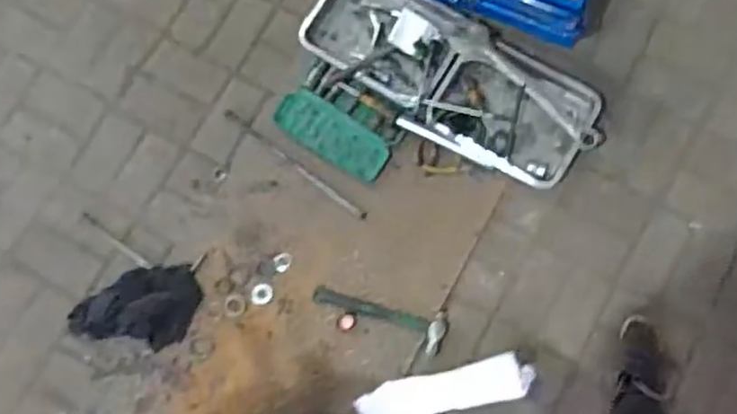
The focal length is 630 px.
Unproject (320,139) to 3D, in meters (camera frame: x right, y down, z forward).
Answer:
(-0.109, -0.163, 1.590)

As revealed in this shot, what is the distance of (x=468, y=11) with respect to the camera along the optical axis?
1.481 metres

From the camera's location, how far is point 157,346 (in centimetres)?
158.9

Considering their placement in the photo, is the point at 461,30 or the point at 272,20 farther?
the point at 272,20

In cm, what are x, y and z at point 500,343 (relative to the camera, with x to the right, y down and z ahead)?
(31.3, 32.2, 145.5)

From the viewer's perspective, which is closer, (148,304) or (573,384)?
(573,384)

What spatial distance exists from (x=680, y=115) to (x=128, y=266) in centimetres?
136.2

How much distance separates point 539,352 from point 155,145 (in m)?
1.067

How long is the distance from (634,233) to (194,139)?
110.5 cm

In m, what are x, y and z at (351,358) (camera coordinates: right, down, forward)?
(-0.032, 0.353, 1.480)

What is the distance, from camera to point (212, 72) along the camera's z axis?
1.695 m

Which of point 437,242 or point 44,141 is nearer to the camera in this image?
point 437,242

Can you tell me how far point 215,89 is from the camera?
168.1 centimetres

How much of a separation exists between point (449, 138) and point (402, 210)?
20.8 centimetres

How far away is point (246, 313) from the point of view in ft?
5.111

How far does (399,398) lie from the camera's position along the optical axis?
1.409 m

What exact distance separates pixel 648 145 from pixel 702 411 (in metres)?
0.636

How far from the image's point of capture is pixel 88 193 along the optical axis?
1668mm

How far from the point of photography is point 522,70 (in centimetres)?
147.7

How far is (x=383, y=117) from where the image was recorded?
154.1 cm

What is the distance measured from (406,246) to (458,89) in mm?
399
